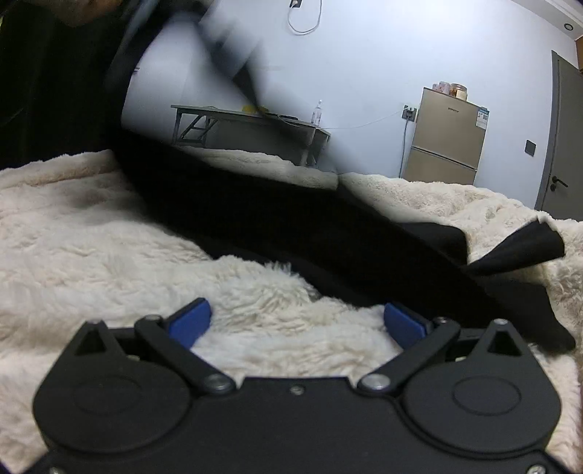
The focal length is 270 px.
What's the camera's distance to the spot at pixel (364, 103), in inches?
60.5 in
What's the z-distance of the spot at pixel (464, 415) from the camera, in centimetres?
3.8 cm
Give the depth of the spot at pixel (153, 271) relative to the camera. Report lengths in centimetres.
14.6 cm
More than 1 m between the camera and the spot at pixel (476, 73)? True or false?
true
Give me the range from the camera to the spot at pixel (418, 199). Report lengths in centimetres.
55.3 cm
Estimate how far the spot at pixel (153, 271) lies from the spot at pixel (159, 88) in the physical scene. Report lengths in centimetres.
210.9 cm
